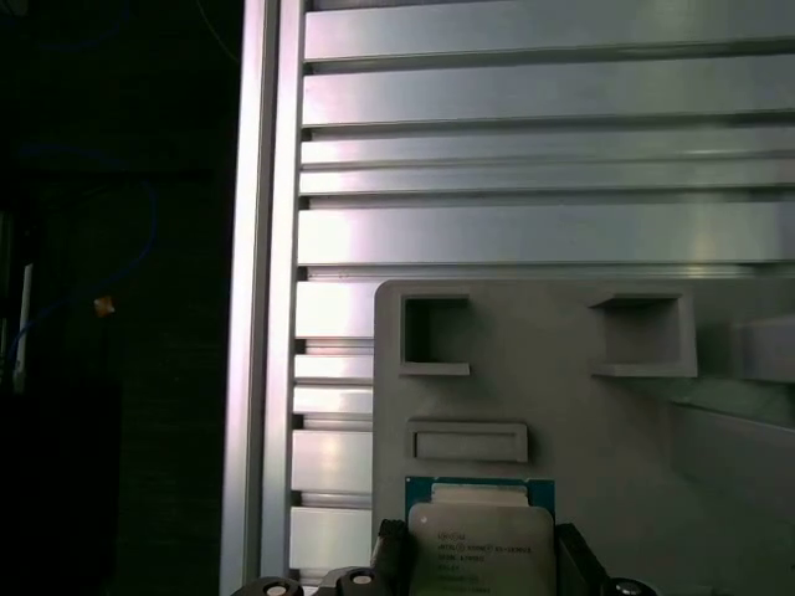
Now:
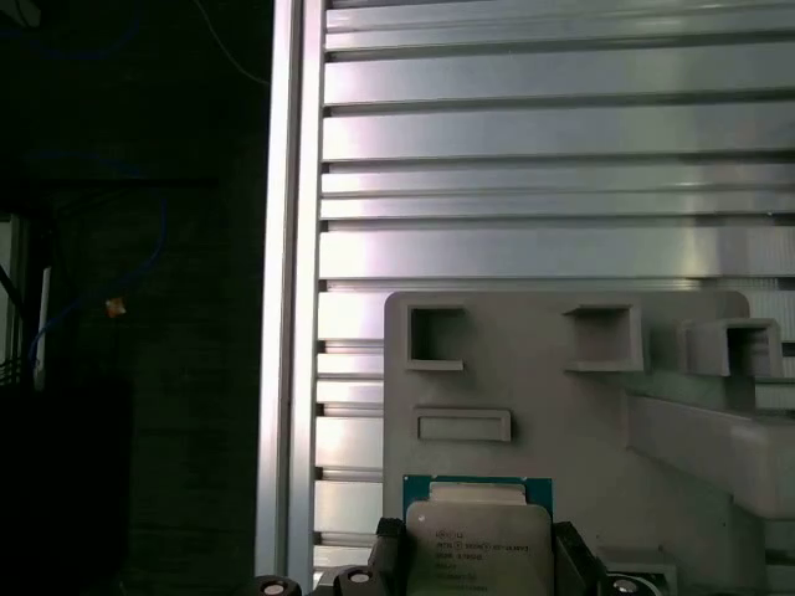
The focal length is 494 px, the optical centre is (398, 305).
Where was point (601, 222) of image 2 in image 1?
[635, 197]
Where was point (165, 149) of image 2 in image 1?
[156, 142]
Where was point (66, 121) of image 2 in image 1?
[53, 113]
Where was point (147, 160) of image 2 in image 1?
[137, 154]
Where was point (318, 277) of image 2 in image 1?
[296, 263]
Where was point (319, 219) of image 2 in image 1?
[298, 194]
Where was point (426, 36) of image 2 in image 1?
out of view
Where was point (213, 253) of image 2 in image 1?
[205, 250]
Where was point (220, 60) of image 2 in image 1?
[213, 49]
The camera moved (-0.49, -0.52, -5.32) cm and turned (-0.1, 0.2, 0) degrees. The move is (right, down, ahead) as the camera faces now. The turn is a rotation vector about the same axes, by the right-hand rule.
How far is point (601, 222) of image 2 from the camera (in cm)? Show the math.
In image 1: (635, 197)
Lens distortion: small
Corrected for the turn = (635, 197) rotated by (0.1, -0.2, 0) degrees = (633, 196)
Parallax in x = 633 - 601 = 32 px
Pixels from centre = 633 - 398 = 235 px
Depth = (focal length × move right - pixels from centre × move ahead) / parallax = (494 × (-0.49) - 235 × (-5.32)) / 32 = (-242.06 - (-1250.2)) / 32 = 1008.14 / 32 = 31.5 cm
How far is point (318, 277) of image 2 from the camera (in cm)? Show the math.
In image 1: (296, 263)
Lens distortion: small
Corrected for the turn = (296, 263) rotated by (0.1, -0.2, 0) degrees = (294, 262)
Parallax in x = 294 - 318 = -24 px
Pixels from centre = 294 - 398 = -104 px
Depth = (focal length × move right - pixels from centre × move ahead) / parallax = (494 × (-0.49) - (-104) × (-5.32)) / (-24) = (-242.06 - 553.28) / (-24) = -795.34 / (-24) = 33.1 cm
